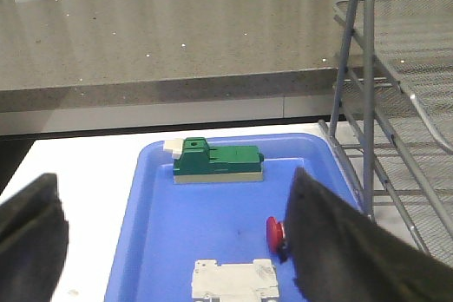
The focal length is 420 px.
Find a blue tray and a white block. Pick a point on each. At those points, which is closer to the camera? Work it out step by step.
Blue tray: at (154, 248), depth ~ 48.0 cm
White block: at (236, 292), depth ~ 37.6 cm
Compare the depths: 37.6 < 48.0
Answer: white block
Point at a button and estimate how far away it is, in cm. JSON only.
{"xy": [275, 235], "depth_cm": 44.2}
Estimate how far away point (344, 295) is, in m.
0.084
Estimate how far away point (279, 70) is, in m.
0.657
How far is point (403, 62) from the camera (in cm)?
48.7
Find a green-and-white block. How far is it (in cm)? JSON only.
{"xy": [216, 162], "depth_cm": 56.0}
